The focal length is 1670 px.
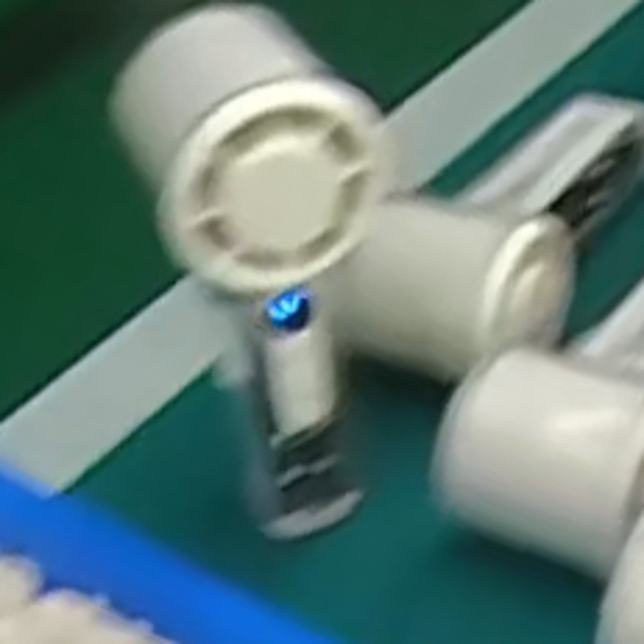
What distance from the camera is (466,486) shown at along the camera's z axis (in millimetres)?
475

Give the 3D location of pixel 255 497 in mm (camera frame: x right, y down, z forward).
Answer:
(-20, 54, 508)

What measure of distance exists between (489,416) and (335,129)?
0.330 feet

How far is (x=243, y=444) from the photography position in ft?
1.675

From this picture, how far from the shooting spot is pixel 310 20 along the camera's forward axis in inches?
58.56

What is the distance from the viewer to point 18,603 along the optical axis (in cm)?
47.1

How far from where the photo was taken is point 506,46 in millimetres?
757

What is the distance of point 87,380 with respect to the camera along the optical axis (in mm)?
606

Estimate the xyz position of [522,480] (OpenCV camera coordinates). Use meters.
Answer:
(0.056, 0.044, 0.463)

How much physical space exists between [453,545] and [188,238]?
130 mm

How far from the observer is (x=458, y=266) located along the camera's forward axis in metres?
0.528

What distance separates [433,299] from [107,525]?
0.128 meters

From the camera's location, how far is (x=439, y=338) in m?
0.531

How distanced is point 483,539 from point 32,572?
132mm

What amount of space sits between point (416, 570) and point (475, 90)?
33.0 cm

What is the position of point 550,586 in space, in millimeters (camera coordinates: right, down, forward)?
(65, 75, 468)

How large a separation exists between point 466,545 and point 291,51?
151 mm

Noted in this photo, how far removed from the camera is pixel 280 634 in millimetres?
444

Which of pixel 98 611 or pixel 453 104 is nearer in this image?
pixel 98 611
